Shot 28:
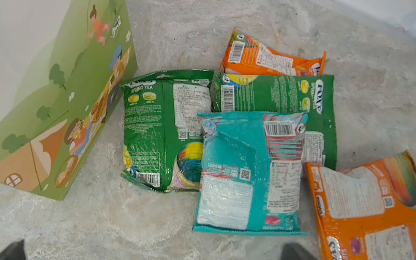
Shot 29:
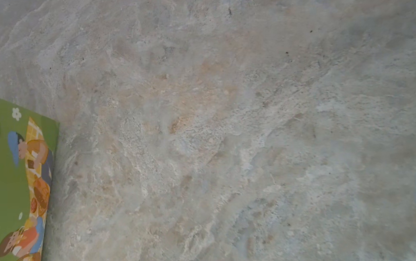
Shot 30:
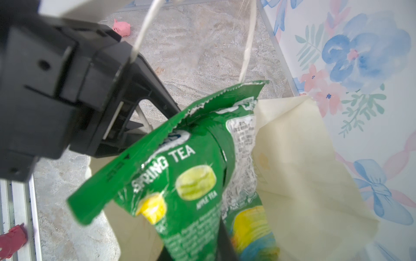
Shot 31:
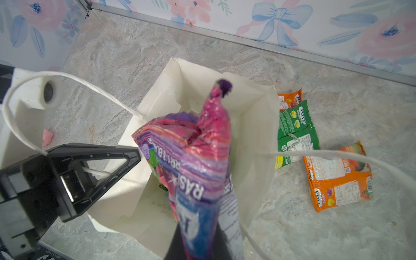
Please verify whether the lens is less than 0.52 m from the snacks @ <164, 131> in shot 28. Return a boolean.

True

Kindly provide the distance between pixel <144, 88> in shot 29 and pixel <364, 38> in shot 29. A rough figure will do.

Approximately 0.24 m.

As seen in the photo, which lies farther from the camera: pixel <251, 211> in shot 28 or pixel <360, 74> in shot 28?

Looks like pixel <360, 74> in shot 28.

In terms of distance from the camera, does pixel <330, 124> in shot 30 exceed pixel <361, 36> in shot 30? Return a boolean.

True

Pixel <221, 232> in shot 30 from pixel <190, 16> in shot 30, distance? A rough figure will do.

Somewhere around 0.55 m.

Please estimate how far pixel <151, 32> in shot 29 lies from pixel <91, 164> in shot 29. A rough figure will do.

I get 0.18 m.

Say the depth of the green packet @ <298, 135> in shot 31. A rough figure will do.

Looks like 0.36 m.

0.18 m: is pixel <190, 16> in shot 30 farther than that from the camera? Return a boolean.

True

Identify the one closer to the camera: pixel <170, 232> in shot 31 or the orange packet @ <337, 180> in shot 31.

The nearer one is pixel <170, 232> in shot 31.

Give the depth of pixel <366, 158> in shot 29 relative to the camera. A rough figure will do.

Depth: 0.32 m.

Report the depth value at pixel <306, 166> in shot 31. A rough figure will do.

Depth: 0.36 m.

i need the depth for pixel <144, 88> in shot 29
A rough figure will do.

0.34 m or so.

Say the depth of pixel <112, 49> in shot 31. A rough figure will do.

Roughly 0.50 m from the viewpoint.

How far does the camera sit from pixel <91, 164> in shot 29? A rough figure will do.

It's roughly 0.32 m from the lens.

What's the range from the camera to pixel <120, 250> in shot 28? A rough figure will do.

Maybe 0.33 m.

